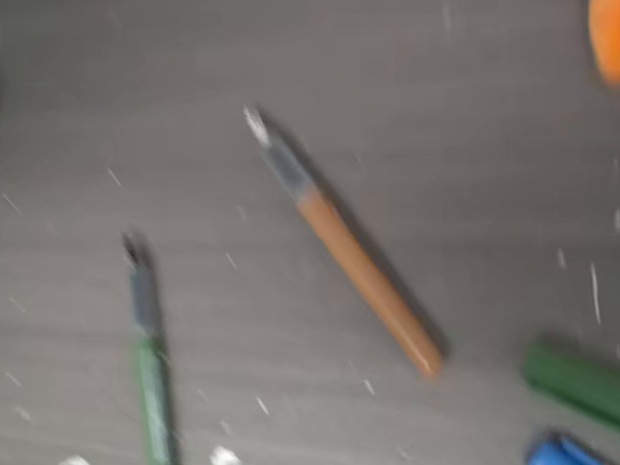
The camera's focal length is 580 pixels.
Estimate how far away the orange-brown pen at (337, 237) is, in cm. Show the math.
Real size ≈ 12.9 cm
Edges: (245, 114), (438, 371)
Size in pixels = √((438 − 245)² + (371 − 114)²) = 321 px
Distance = focal length × real size / size in pixels = 580 × 12.9 / 321 = 23.3 cm
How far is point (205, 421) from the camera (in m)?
0.249
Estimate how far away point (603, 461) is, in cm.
19.8
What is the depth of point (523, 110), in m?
0.214
